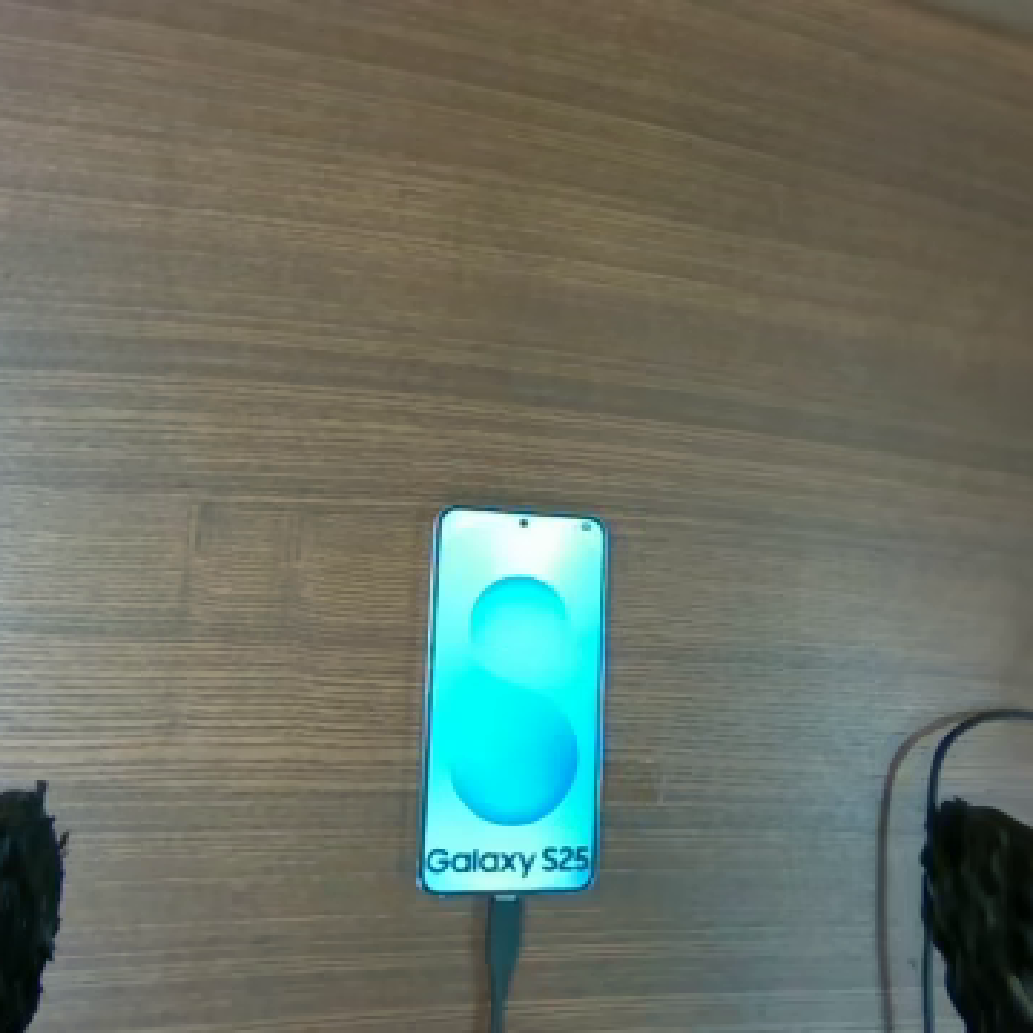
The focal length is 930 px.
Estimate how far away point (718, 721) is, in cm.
39.1
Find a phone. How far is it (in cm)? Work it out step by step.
Pixel: (512, 790)
Edge pixels: (507, 893), (520, 514)
Apparent span = √((520 − 507)² + (893 − 514)²) = 379 px
Physical span ≈ 14.4 cm
Distance from the camera = focal length × physical span ÷ apparent span = 930 × 14.4 ÷ 379 = 35.3 cm
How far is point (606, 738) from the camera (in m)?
0.377
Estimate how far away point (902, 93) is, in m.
0.461
